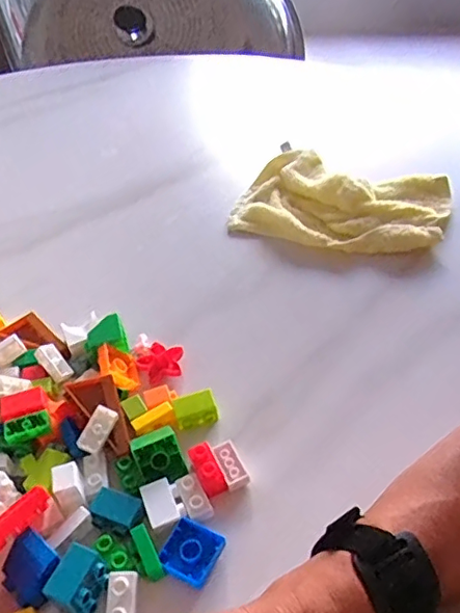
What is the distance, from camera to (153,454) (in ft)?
1.323

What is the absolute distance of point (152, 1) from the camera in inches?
44.28

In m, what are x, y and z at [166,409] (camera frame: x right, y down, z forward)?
(-0.047, 0.078, 0.435)

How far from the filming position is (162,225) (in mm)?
639

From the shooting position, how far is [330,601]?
0.262m

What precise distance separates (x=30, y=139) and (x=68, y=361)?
1.536ft

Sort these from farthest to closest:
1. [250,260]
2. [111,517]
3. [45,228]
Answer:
[45,228], [250,260], [111,517]

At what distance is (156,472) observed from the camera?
40.2 centimetres

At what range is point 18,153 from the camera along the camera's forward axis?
827mm

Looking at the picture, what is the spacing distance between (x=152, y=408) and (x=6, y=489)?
114 millimetres

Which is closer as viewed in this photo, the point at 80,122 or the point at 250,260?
the point at 250,260

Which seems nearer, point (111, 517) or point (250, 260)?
point (111, 517)

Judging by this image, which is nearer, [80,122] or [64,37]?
[80,122]

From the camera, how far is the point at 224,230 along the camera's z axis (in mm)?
612

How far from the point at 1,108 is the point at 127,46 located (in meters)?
0.344

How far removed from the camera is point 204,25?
115.3 cm

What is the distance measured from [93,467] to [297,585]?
190 millimetres

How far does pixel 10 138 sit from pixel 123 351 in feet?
1.665

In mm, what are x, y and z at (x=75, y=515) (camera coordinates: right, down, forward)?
(-102, 138, 380)

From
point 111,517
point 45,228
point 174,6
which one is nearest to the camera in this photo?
point 111,517

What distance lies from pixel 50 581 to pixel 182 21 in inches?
42.34

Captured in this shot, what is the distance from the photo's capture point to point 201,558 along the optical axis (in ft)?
1.157

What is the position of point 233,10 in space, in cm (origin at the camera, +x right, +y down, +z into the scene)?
(0.6, -57.3, 115.3)
